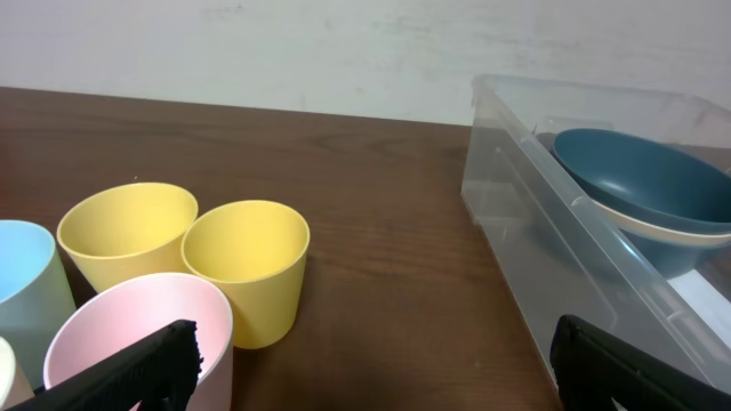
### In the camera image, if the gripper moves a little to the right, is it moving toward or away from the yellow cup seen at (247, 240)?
away from

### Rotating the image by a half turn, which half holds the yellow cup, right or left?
right

